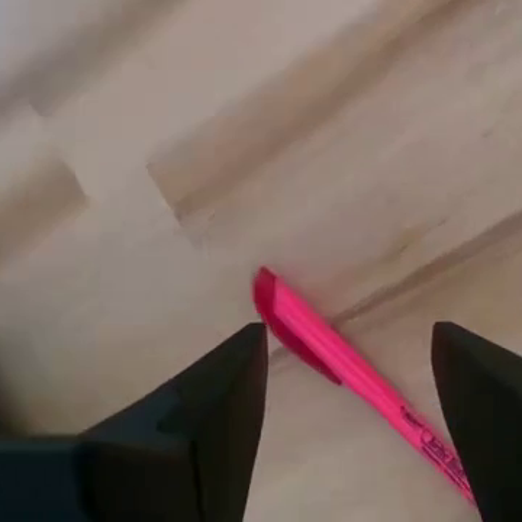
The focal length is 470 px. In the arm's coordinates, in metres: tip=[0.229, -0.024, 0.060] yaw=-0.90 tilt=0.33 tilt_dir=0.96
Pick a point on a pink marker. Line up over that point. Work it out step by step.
Pink marker: pixel (305, 334)
Spot straight below the gripper: (356, 307)
Offset right in the image ≈ -0.019 m
Offset up in the image ≈ -0.010 m
Image right, in the arm's axes = (cos(yaw), sin(yaw)) = (cos(-0.90), sin(-0.90)) = (0.622, -0.783)
Image up, in the arm's axes = (-sin(yaw), cos(yaw)) = (0.783, 0.622)
Move = offset right × image right + offset up × image up = -0.019 × (0.622, -0.783) + (-0.010) × (0.783, 0.622) = (-0.020, 0.009) m
Goal = tip + move = (0.229, -0.024) + (-0.020, 0.009) = (0.209, -0.015) m
Length of the move = √((-0.020)² + 0.009²) = 0.022 m
Already lined up (within 0.02 m)? 0.022 ≥ 0.02, so no
